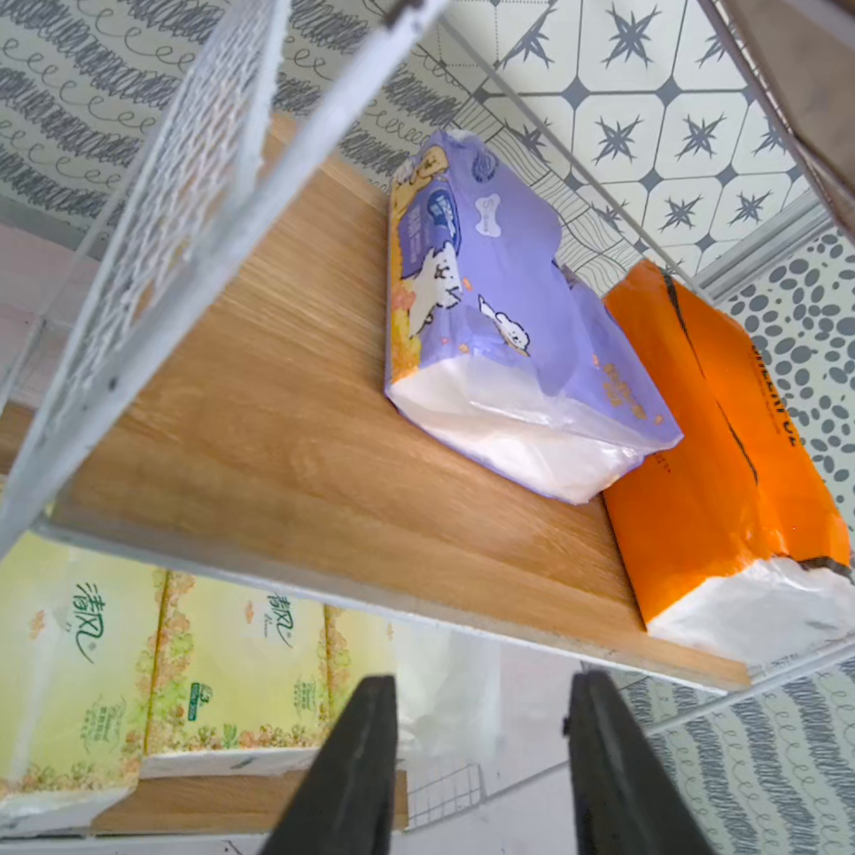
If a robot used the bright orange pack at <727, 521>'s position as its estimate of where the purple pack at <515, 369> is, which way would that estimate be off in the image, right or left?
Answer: right
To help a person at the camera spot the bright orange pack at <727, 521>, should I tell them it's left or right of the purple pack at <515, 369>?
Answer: right
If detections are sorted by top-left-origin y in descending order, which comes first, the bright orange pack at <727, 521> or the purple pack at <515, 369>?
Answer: the bright orange pack
